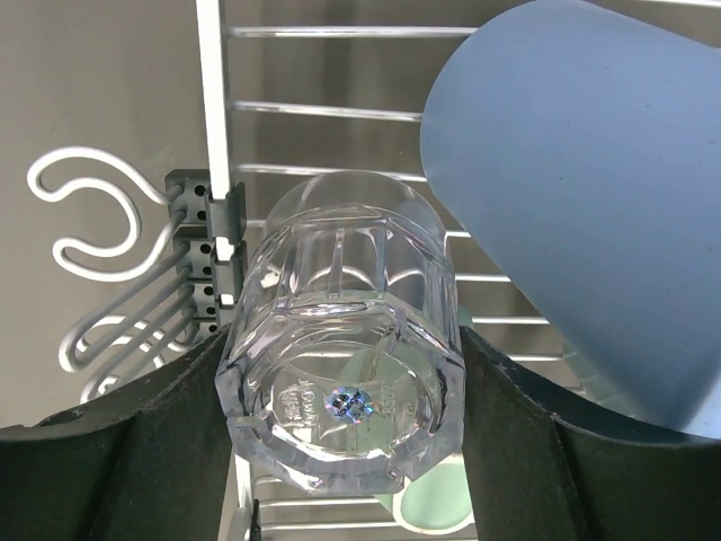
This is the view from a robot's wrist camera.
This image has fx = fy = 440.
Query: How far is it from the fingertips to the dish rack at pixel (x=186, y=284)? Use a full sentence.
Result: Measured at the fingertips, my distance to the dish rack is 7.1 centimeters.
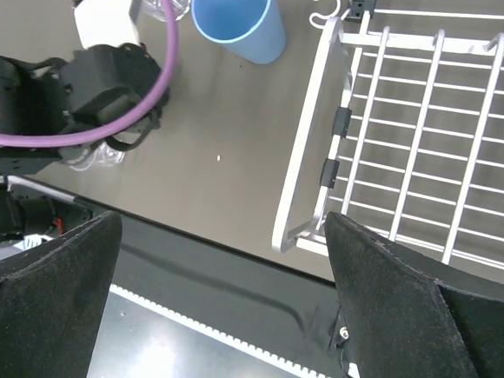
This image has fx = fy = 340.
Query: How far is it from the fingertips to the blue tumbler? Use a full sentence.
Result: Measured at the fingertips, my distance to the blue tumbler is 34.4 centimeters.
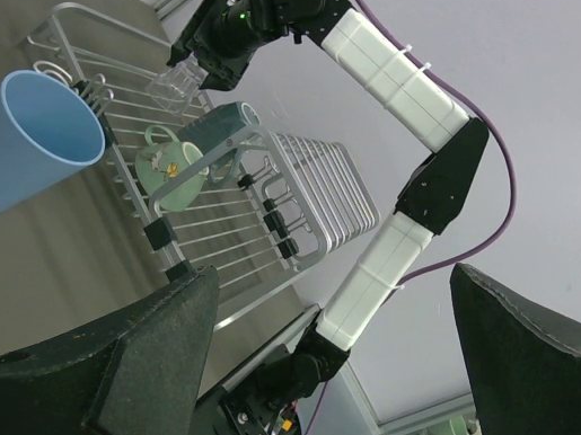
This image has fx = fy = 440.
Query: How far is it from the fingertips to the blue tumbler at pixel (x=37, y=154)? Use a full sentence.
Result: Measured at the fingertips, my distance to the blue tumbler at pixel (x=37, y=154) is 29.4 centimeters.
